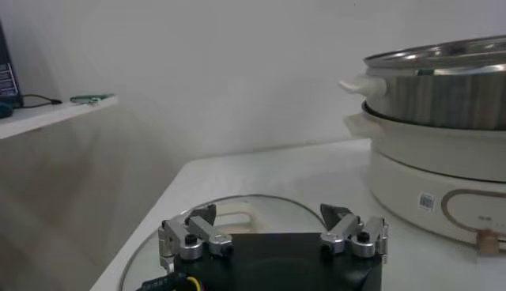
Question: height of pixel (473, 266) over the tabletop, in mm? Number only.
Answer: 0

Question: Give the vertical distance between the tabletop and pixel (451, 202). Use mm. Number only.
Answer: 63

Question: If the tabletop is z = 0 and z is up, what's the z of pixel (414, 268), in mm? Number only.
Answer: 0

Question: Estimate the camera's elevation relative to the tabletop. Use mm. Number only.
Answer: 252

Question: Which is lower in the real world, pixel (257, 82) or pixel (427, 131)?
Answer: pixel (427, 131)

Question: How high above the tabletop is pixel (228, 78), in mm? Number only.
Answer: 205

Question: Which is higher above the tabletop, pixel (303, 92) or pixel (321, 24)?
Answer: pixel (321, 24)

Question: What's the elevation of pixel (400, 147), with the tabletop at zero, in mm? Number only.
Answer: 115

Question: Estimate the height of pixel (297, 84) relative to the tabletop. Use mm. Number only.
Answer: 166

